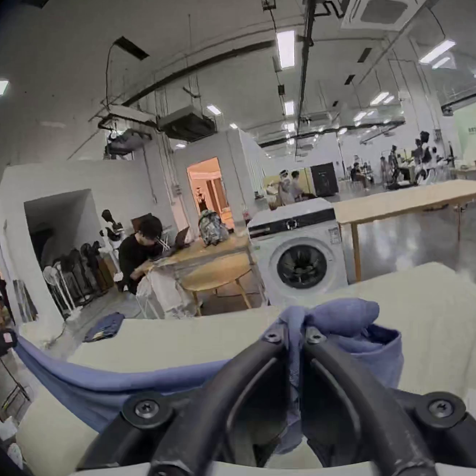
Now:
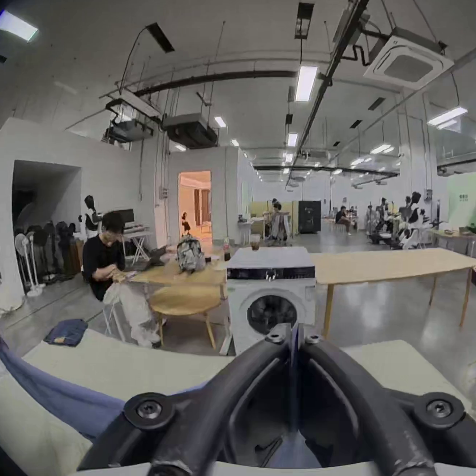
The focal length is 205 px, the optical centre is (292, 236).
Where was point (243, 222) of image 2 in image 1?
[260, 198]
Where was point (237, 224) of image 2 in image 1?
[255, 202]
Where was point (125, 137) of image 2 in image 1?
[126, 148]
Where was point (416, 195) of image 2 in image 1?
[425, 134]
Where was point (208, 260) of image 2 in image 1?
[231, 231]
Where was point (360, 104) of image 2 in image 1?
[348, 59]
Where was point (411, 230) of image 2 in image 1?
[426, 170]
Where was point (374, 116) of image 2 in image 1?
[366, 68]
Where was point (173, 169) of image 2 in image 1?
[180, 165]
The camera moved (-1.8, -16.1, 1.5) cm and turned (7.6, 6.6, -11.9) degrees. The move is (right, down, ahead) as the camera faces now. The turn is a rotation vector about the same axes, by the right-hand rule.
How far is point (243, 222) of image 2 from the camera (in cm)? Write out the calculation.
Match in image 1: (260, 198)
Lens distortion: small
Corrected for the turn = (260, 198) rotated by (-7.6, -6.6, 11.9) degrees = (242, 217)
Disparity in y = 217 − 222 = -5 px, too small to triangulate
Estimated depth ≈ 595.7 cm
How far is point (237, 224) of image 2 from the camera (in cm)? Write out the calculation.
Match in image 1: (255, 202)
Lens distortion: small
Corrected for the turn = (255, 202) rotated by (-7.6, -6.6, 11.9) degrees = (236, 219)
Disparity in y = 219 − 224 = -5 px, too small to triangulate
Estimated depth ≈ 612.4 cm
